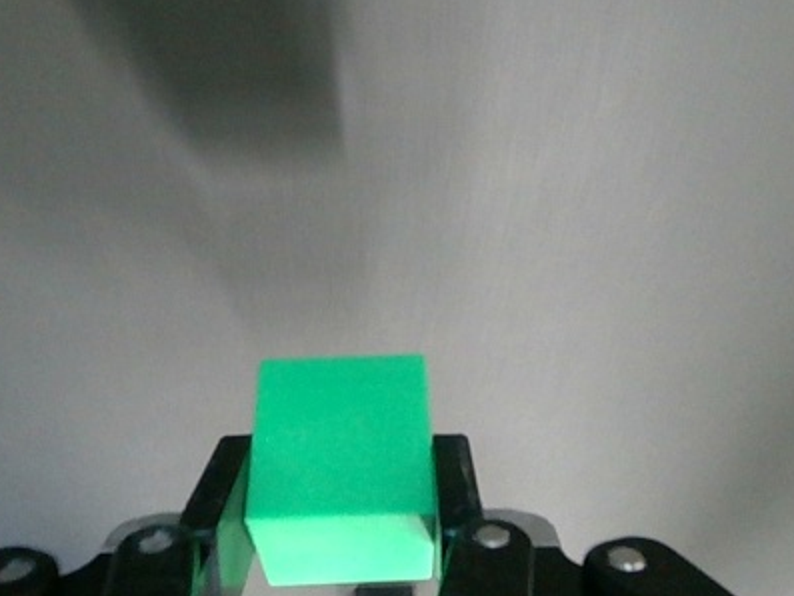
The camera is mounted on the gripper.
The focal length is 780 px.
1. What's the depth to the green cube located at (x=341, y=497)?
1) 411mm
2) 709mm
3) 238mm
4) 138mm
4)
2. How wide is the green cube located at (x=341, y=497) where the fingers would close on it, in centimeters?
3.3cm.
